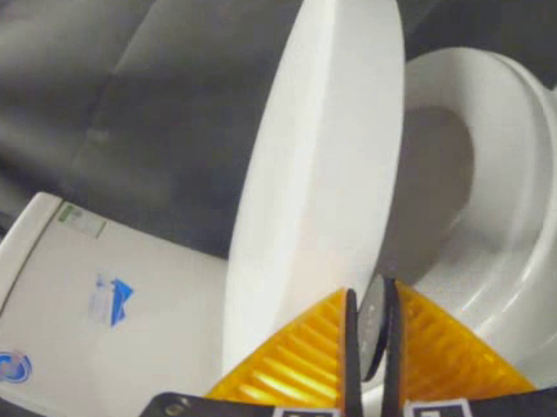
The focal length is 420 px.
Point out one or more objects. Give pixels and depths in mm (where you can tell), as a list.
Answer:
- seat [525,168]
- white tank [87,310]: 456 mm
- white toilet lid [317,168]

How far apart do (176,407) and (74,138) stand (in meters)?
0.84

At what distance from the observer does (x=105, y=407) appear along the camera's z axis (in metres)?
0.37

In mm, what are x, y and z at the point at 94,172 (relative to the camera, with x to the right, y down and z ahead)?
(-398, -71, 853)

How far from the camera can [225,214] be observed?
3.040 ft

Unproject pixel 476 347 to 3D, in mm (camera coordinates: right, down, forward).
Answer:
(50, 46, 101)

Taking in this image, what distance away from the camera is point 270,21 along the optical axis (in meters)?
0.62

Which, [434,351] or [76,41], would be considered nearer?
[434,351]

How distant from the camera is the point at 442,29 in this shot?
61.0cm

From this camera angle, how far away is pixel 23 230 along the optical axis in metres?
0.49

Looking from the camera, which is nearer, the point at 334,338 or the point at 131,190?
the point at 334,338

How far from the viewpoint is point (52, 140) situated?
0.80 metres

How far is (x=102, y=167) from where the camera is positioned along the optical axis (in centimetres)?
84.4

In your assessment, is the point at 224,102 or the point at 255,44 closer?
the point at 255,44

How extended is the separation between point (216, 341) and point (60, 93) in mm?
588

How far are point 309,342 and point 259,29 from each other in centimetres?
63.7

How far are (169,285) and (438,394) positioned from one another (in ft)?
1.66

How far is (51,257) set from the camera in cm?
48.3
